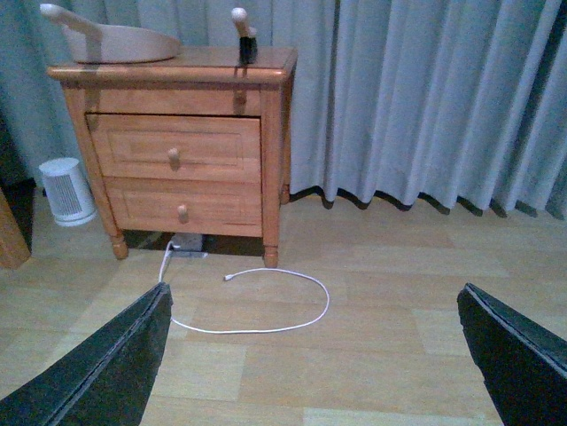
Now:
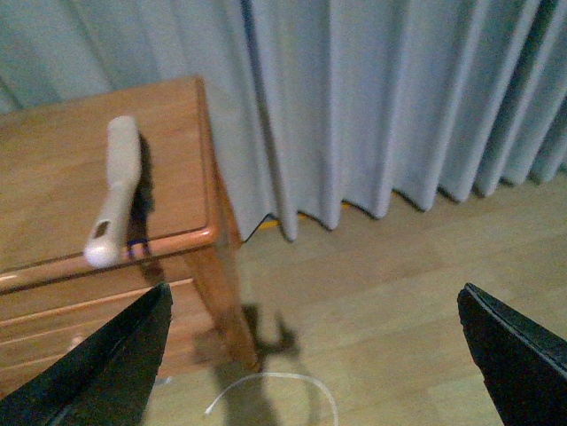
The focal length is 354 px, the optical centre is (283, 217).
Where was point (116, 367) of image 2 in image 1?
on the gripper
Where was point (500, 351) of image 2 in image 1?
on the gripper
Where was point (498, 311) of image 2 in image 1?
on the gripper
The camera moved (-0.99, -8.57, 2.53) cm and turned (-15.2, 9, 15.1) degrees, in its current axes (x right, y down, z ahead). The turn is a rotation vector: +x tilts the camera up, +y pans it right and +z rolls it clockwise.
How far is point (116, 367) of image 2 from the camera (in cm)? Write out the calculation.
Same point in image 1: it moves with the camera, so can't triangulate
Depth by eye ≈ 7.3 cm
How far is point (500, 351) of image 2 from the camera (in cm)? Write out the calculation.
Same point in image 1: it moves with the camera, so can't triangulate
Depth by eye ≈ 8.3 cm
